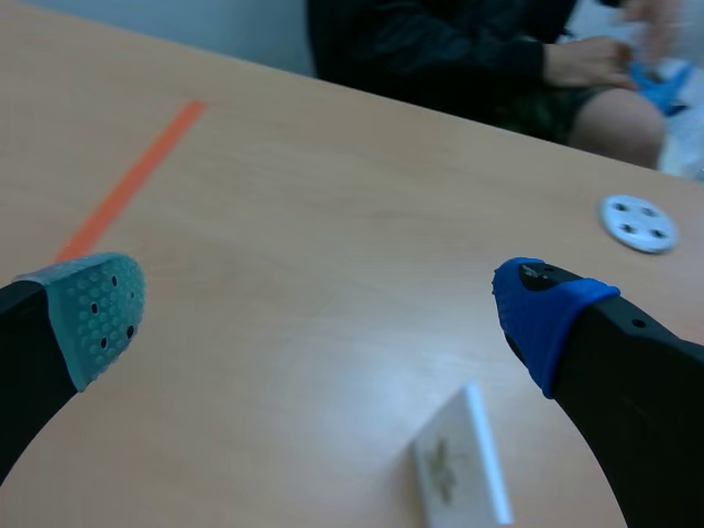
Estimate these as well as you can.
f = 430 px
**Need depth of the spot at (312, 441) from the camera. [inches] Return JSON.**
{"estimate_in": 11.3}

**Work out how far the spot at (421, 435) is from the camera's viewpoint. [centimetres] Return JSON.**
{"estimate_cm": 28.9}

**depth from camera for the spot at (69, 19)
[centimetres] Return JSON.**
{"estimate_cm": 52.7}

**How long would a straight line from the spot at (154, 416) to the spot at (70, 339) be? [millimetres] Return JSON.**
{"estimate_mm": 229}

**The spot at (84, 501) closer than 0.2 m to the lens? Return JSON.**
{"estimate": false}

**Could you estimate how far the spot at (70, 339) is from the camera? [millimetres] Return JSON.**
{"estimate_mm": 85}

